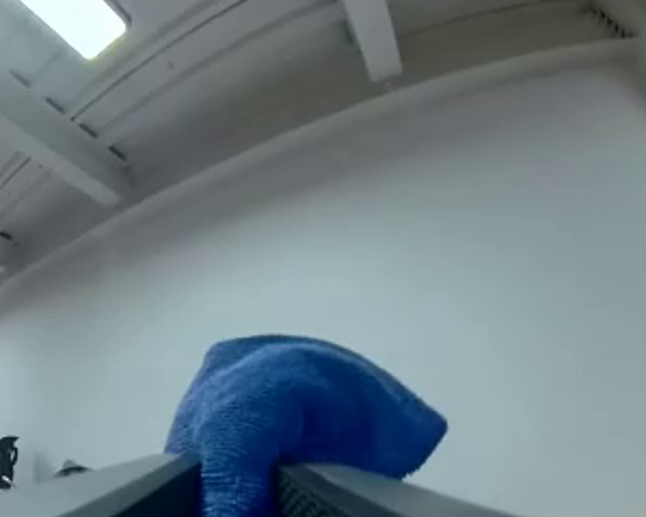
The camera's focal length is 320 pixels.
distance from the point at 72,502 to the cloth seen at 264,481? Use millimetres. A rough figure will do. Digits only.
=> 57
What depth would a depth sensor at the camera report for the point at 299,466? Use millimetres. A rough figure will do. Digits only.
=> 89
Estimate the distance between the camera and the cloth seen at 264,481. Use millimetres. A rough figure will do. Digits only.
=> 86
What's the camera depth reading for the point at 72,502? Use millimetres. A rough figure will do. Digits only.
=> 46
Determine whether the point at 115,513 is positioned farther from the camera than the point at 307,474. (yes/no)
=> no
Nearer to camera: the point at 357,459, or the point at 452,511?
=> point at 452,511
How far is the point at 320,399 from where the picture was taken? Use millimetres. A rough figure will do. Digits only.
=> 104
